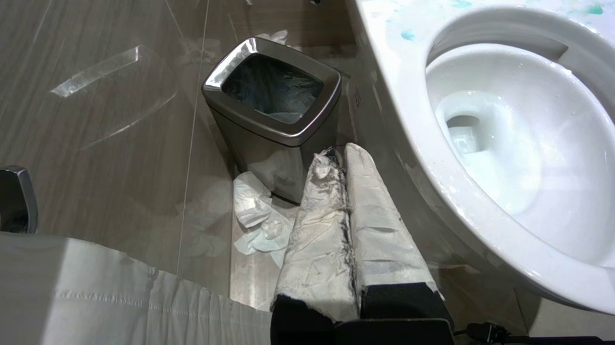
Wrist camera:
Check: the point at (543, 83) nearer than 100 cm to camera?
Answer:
Yes
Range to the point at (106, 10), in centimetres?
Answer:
37.1
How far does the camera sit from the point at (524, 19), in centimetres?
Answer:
52.7
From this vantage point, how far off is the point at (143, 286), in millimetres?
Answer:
220
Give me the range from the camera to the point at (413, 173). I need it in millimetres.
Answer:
416
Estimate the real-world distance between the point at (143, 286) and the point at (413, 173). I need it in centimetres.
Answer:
32.0
